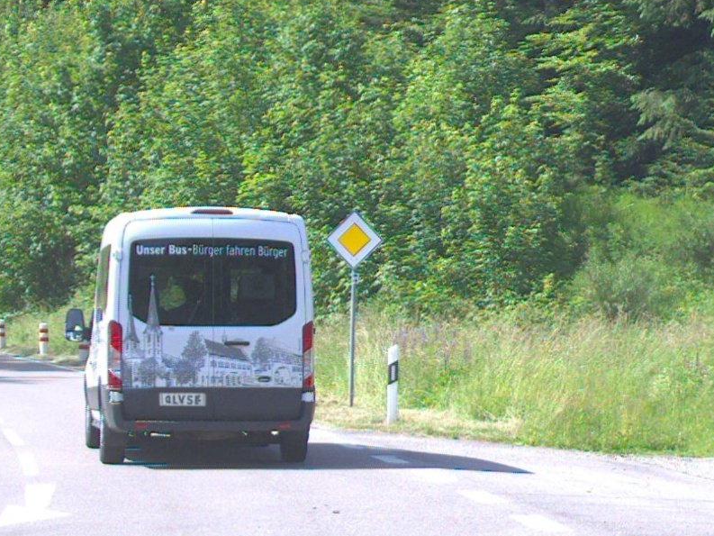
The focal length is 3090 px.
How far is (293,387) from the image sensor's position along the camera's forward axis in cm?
2853

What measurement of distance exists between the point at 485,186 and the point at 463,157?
279 cm

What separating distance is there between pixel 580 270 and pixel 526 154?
8048 millimetres

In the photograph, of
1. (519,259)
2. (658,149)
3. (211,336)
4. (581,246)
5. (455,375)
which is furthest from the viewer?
(658,149)

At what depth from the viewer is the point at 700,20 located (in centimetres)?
6651

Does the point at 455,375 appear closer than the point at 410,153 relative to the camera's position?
Yes

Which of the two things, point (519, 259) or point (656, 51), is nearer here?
point (519, 259)

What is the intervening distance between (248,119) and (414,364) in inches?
893

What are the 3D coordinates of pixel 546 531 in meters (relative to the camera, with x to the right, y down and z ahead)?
(1.28, 1.78, 20.84)

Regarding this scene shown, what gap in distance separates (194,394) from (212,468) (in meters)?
0.89

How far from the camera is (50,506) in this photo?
77.4 ft

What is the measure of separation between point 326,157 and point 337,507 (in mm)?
37757

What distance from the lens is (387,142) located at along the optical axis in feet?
201

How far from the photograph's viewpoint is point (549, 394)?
39.7 m

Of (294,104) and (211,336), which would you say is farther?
(294,104)

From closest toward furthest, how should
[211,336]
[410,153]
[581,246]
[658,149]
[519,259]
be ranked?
[211,336] < [519,259] < [581,246] < [410,153] < [658,149]

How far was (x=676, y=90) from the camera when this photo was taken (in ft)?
217

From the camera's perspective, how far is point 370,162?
60.6m

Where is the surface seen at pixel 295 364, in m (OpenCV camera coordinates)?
(-0.57, 0.89, 28.59)

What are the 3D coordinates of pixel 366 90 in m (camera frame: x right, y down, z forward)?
(0.19, -3.86, 67.96)

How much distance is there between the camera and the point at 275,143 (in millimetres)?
70207

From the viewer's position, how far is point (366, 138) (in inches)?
2401

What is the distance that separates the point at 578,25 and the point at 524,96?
1342 cm
